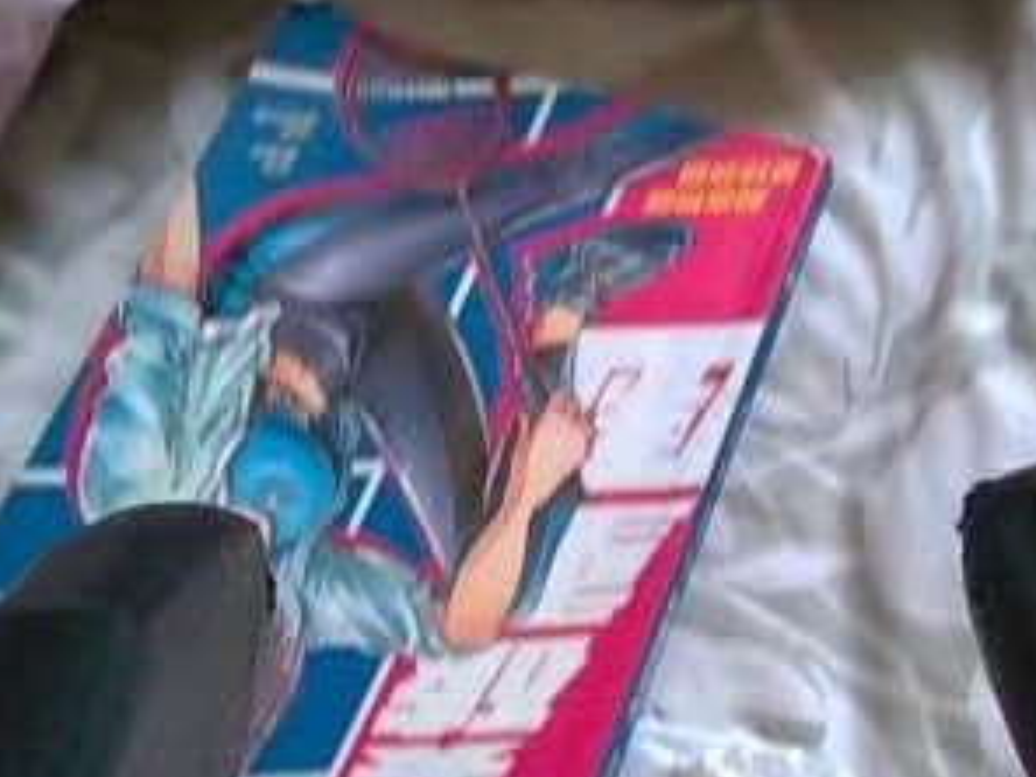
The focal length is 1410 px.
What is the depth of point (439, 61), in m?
0.37
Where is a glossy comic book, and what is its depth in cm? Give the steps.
Location: (446, 327)
Opposite edges: (89, 360), (678, 584)
Apparent span = √((678 − 89)² + (584 − 360)²) = 630 px
Actual span ≈ 15.0 cm
Distance from the camera = focal length × actual span ÷ apparent span = 1410 × 15.0 ÷ 630 = 33.6 cm
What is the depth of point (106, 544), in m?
0.09
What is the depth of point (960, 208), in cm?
36.3
